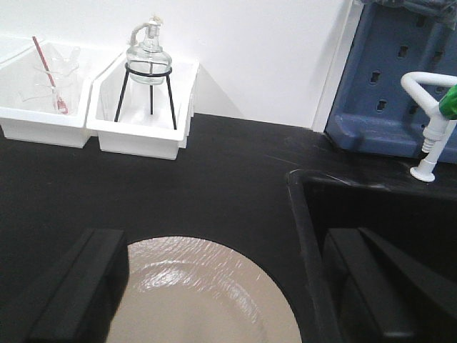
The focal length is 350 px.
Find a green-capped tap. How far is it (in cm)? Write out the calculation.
Position in the image: (448, 103)
Opposite edges: (448, 91), (448, 118)
Span in the image = 118 - 91 = 27 px
Physical span ≈ 3.4 cm
Depth = focal length · physical span / span in the image = 350 · 3.4 / 27 = 44.1 cm
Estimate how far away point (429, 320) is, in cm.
7.4
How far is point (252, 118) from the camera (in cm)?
79.6
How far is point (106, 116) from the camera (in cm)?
61.2
